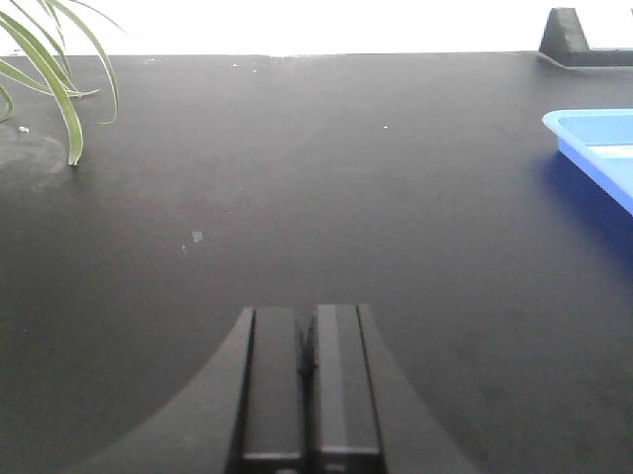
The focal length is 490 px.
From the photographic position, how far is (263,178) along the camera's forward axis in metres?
0.451

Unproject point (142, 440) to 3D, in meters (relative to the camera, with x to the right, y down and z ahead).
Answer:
(-0.025, 0.029, 0.070)

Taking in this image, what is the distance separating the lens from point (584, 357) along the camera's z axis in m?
0.288

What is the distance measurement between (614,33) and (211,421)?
911 millimetres

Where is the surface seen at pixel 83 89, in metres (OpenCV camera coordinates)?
(-0.308, -0.196, 0.640)

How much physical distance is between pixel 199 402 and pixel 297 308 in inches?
9.28

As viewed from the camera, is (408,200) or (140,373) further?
(408,200)

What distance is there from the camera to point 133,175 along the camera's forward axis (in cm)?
45.2

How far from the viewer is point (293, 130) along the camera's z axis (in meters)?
0.543

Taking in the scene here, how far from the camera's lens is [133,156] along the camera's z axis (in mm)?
483

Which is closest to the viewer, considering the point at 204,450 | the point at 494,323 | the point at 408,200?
the point at 204,450

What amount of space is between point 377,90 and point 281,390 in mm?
612

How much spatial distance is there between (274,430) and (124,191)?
1.279 feet

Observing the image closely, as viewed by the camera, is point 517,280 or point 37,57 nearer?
point 517,280

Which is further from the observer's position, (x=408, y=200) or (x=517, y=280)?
(x=408, y=200)

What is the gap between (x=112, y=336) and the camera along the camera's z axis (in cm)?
29.3

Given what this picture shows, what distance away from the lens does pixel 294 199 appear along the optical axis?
0.422 metres

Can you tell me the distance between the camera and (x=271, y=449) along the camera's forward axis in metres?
0.077

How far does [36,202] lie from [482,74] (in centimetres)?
60.0

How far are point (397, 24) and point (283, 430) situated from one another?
80.3 cm

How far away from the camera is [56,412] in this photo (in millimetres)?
252

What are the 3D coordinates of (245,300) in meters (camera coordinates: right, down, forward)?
(-0.046, 0.041, 0.320)

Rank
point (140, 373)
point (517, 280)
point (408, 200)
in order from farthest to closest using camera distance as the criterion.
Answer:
point (408, 200) > point (517, 280) > point (140, 373)
